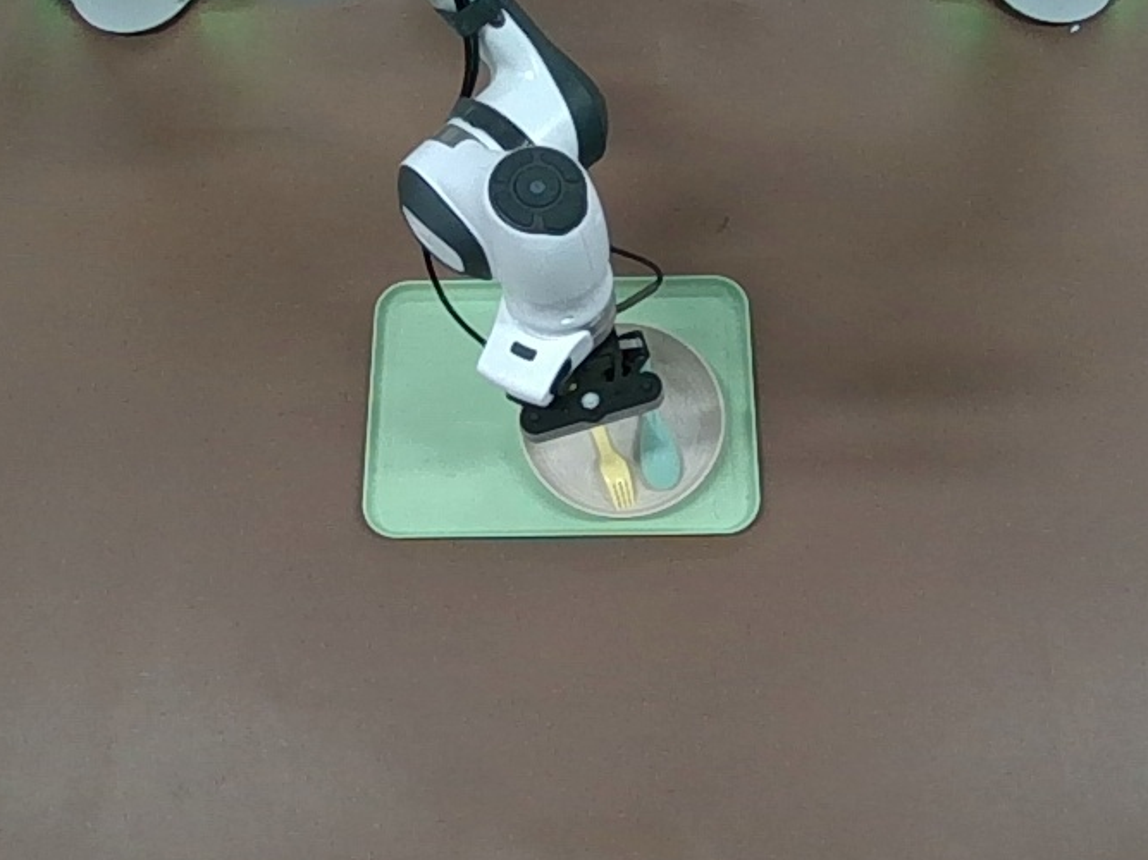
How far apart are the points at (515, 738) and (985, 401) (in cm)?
56.0
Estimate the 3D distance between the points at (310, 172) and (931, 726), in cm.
84.2
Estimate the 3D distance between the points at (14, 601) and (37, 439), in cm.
16.1
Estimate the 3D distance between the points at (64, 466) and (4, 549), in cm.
9.4
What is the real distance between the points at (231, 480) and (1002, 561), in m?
0.749
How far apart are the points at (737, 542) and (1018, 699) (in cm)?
28.6
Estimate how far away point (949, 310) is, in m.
1.168
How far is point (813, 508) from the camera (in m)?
1.095
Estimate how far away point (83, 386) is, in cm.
116.1
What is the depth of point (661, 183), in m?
1.225
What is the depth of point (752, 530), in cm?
108.2
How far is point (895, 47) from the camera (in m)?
1.277
